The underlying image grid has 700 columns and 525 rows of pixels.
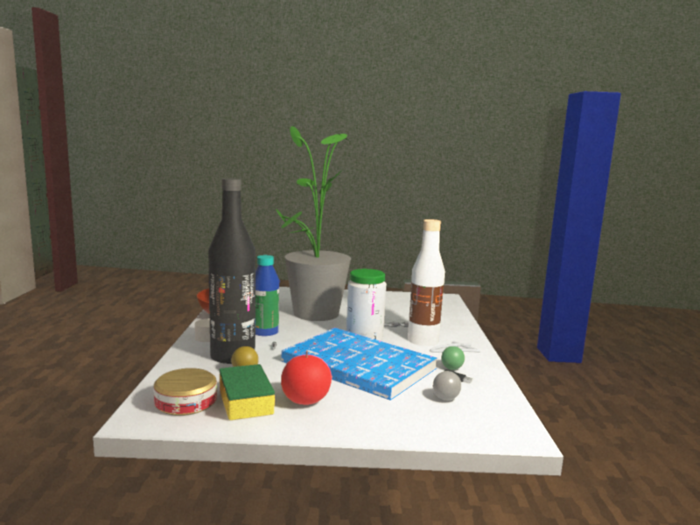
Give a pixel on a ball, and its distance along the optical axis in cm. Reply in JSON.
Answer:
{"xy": [245, 357], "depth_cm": 86.2}

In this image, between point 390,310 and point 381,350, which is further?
point 390,310

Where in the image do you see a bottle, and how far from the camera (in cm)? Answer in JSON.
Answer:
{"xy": [267, 297], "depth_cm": 102.9}

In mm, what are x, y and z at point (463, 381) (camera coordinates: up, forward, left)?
(-191, 885, -182)

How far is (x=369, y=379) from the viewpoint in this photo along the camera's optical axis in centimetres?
83.2

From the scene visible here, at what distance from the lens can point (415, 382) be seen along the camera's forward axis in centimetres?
87.2

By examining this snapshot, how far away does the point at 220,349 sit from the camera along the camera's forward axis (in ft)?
2.995

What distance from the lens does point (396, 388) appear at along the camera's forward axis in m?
0.825

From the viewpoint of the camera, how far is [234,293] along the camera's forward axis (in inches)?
35.05

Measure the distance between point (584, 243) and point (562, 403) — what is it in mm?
718

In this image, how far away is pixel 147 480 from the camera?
5.186 feet

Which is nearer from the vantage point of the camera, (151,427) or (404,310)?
(151,427)

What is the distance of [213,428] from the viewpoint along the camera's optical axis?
2.355 ft

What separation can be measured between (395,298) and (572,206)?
1.406 metres

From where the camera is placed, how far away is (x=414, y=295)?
3.352ft

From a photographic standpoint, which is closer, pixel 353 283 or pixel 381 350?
pixel 381 350

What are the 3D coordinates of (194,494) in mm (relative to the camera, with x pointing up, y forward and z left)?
(-643, 1529, 430)

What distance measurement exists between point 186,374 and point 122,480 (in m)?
1.004

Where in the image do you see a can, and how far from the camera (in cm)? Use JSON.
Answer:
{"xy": [185, 391], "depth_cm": 73.9}

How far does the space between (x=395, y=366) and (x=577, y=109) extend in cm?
189.3
